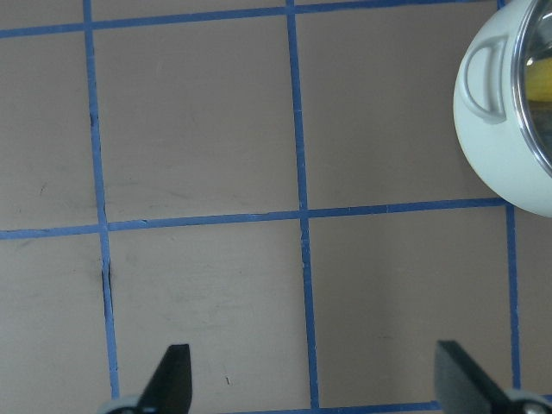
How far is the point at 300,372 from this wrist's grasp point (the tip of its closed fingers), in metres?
0.342

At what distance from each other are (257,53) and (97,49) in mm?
188

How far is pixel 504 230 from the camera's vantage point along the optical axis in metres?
0.462

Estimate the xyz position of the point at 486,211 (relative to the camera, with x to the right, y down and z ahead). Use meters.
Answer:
(0.239, 0.006, 0.462)

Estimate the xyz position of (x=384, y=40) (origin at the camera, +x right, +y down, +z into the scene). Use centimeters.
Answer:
(12.0, -19.0, 45.9)

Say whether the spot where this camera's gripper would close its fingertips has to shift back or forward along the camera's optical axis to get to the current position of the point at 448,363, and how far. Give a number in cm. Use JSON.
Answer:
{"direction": "back", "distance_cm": 2.7}

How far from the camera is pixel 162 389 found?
0.375 feet

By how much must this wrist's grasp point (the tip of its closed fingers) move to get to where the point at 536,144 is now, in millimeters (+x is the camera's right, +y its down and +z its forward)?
(200, -109, 167)

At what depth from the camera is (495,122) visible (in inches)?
13.88

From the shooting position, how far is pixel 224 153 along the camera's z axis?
0.467 meters

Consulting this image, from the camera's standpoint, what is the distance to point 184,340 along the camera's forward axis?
0.475 meters

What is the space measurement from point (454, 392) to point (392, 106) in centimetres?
38.3

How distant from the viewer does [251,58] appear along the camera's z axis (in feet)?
1.518

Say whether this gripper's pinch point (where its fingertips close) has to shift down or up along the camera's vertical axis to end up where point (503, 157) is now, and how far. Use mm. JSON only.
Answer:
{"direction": "up", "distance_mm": 104}

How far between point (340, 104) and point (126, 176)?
26.4cm

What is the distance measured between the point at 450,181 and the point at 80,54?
456 millimetres

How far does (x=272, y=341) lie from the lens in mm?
472

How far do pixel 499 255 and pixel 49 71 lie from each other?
1.869 feet

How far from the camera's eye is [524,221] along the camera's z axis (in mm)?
461

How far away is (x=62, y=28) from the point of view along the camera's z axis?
1.529 ft

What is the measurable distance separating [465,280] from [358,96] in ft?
0.815

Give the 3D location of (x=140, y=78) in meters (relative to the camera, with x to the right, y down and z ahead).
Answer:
(-0.163, -0.149, 0.466)
